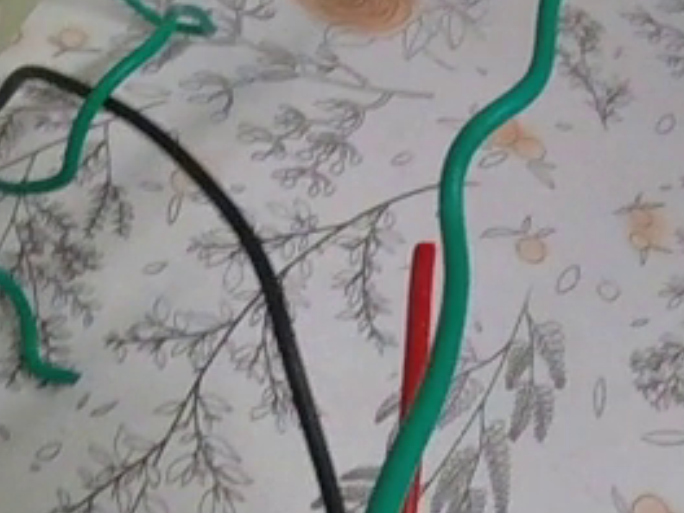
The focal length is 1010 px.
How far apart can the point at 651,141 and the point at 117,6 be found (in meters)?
0.161

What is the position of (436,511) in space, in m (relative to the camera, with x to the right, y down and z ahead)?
(0.020, 0.053, 0.212)

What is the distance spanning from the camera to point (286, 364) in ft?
0.691

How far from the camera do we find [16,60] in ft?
0.840

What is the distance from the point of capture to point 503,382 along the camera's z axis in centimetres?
23.6

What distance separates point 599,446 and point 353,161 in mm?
95

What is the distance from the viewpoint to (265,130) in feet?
0.865

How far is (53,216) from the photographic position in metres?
0.231

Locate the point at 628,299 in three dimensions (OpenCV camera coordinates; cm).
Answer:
(7.4, 1.1, 26.2)

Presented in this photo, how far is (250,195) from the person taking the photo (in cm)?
25.0

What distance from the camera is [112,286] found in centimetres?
22.4

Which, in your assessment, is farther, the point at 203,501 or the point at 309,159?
the point at 309,159

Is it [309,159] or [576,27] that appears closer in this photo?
[309,159]

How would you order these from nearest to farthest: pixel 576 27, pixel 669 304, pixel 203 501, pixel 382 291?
pixel 203 501, pixel 382 291, pixel 669 304, pixel 576 27

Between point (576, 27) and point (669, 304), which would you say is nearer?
point (669, 304)

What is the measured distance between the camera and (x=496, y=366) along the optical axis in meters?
0.238

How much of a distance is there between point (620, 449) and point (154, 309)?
0.111 metres

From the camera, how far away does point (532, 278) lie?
25.8cm

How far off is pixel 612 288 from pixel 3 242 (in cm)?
15.1

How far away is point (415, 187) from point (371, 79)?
0.040 meters

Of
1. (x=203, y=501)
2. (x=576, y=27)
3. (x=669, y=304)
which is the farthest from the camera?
(x=576, y=27)

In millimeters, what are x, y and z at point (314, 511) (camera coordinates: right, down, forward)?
(-5, 51, 204)

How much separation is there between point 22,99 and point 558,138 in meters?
0.149
